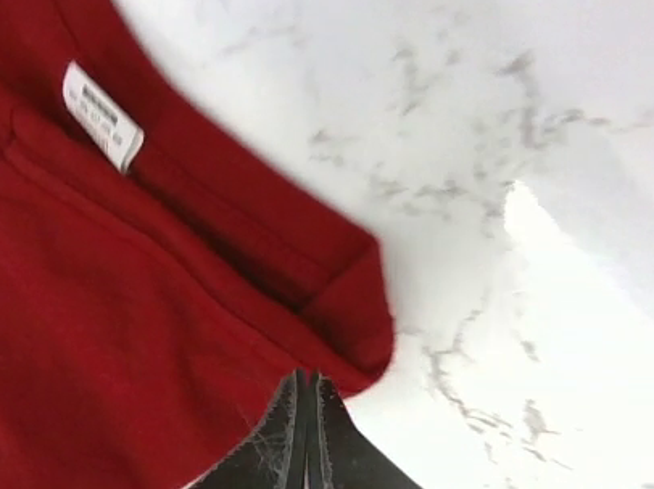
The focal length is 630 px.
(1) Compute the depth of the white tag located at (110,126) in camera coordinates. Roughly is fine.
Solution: 18 centimeters.
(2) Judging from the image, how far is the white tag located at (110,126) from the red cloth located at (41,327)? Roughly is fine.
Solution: 7 centimeters.
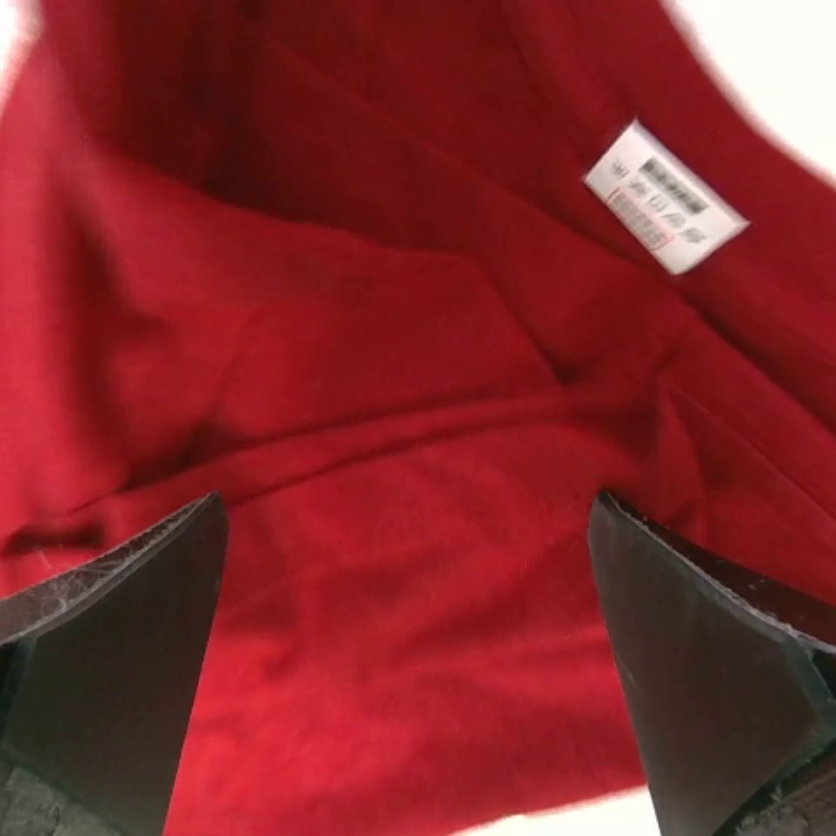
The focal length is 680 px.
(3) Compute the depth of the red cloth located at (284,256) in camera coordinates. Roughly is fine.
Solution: 15 centimeters.
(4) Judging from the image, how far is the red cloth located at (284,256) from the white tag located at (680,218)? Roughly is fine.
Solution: 8 centimeters.
